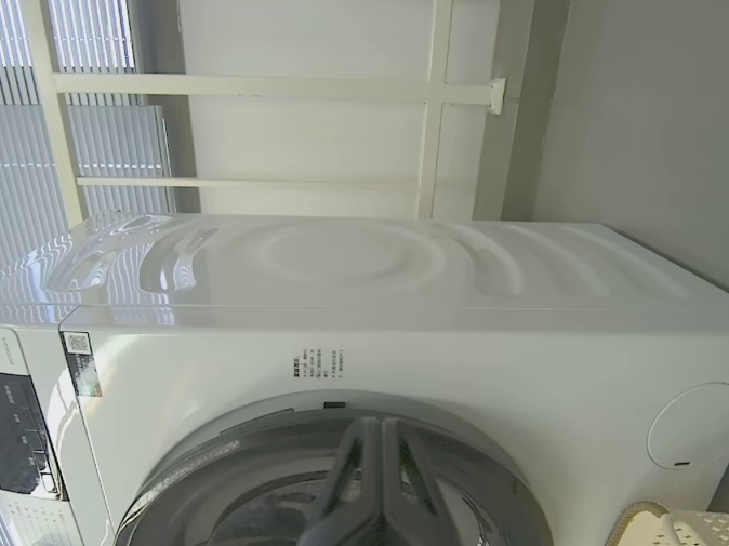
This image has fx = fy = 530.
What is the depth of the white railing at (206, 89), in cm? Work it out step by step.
True span ≈ 92.7 cm
Opposite edges: (39, 91), (504, 86)
Apparent span = sqrt((504 - 39)^2 + (91 - 86)^2) = 465 px
Distance from the camera = focal length * true span / apparent span = 530 * 92.7 / 465 = 105.7 cm
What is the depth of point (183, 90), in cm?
101.9
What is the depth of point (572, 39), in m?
0.938
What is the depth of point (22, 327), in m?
0.455
